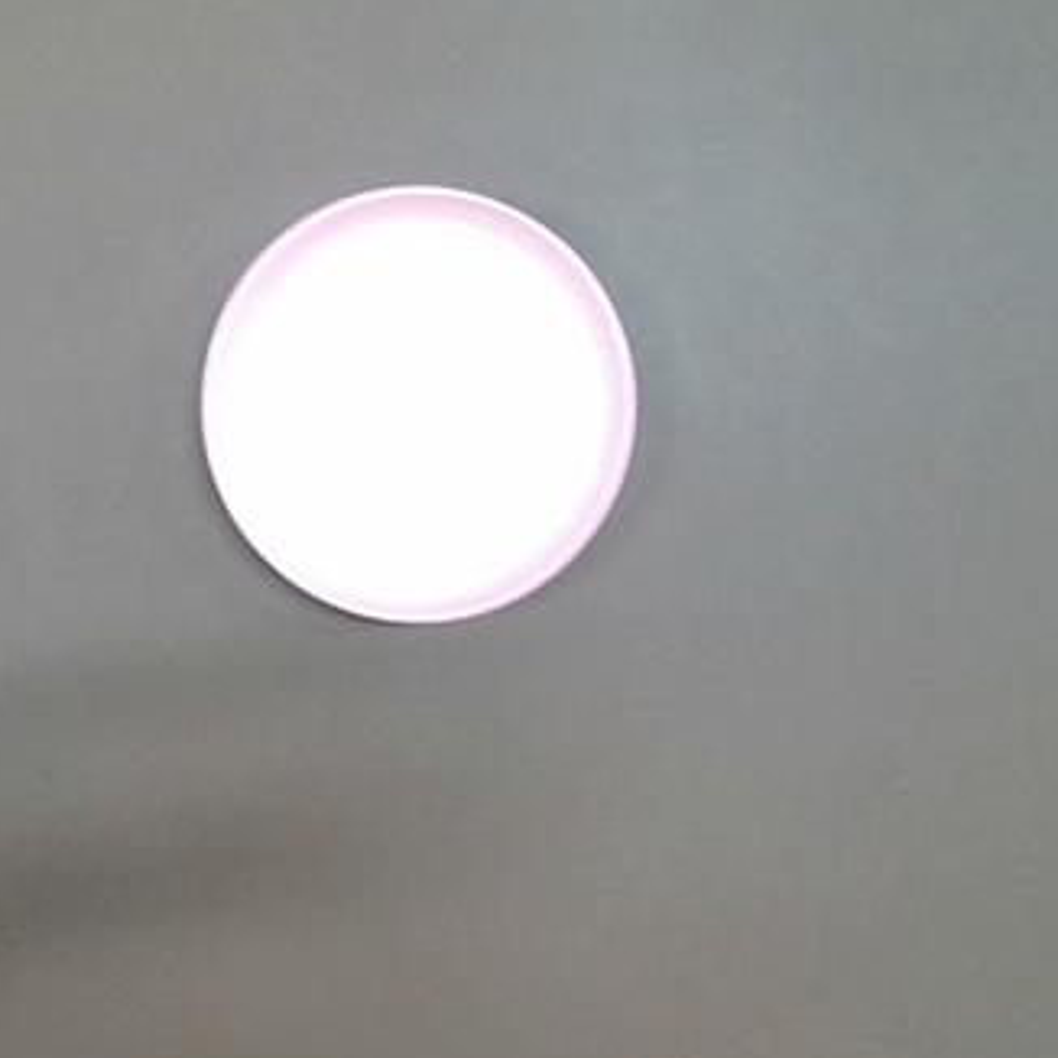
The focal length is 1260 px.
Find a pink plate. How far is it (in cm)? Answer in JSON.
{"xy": [420, 365], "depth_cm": 58.9}
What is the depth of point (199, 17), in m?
0.578
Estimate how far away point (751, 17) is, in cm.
57.2
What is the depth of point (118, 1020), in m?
0.647
